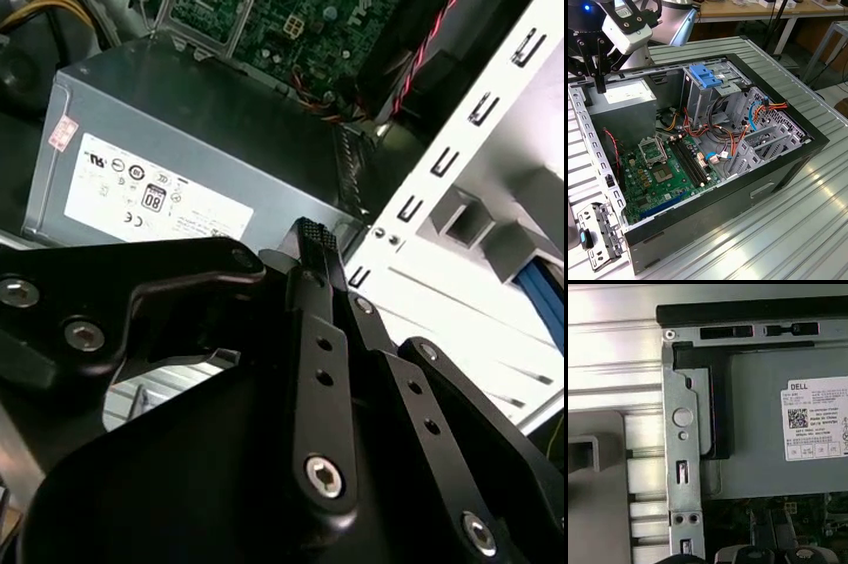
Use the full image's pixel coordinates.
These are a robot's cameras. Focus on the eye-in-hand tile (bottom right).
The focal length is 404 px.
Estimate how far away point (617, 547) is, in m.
0.358
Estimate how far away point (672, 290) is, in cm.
37.7
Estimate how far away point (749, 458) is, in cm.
21.2
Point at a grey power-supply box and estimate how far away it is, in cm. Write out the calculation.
Location: (838, 419)
Edges: (822, 346), (832, 491)
Size in pixels = √((832 - 822)² + (491 - 346)²) = 145 px
True size ≈ 7.7 cm
Distance = focal length · true size / size in pixels = 404 · 7.7 / 145 = 21.5 cm
